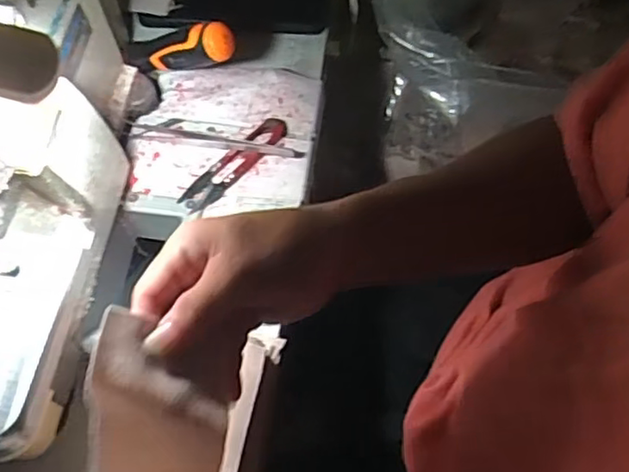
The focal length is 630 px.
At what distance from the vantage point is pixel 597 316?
0.325 metres

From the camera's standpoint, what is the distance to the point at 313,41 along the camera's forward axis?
1.846 ft

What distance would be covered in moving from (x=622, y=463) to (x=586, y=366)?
5.6 cm

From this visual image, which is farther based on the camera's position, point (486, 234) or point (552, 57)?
point (552, 57)

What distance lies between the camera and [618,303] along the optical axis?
31.0 centimetres

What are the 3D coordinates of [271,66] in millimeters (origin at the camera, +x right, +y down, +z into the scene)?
(-36, -144, 539)

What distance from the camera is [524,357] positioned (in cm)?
39.8

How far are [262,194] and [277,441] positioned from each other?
0.218 metres

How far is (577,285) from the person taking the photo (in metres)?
0.345

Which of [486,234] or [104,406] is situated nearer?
[104,406]

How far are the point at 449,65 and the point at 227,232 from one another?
279mm

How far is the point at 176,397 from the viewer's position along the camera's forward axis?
293 millimetres

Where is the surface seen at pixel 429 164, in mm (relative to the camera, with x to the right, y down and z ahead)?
(106, -66, 582)

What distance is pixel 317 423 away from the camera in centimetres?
55.3

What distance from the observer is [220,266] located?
0.965 ft

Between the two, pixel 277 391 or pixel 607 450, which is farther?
pixel 277 391

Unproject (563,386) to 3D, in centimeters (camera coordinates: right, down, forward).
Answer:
(13.6, 8.2, 34.4)

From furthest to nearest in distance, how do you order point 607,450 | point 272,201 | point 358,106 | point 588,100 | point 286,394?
1. point 358,106
2. point 286,394
3. point 272,201
4. point 588,100
5. point 607,450

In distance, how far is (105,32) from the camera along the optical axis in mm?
489

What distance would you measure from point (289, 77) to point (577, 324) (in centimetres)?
30.9

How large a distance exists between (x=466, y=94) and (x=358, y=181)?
29.6cm

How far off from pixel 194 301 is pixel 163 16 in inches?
14.07

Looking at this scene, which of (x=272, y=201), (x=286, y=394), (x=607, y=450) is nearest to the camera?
(x=607, y=450)
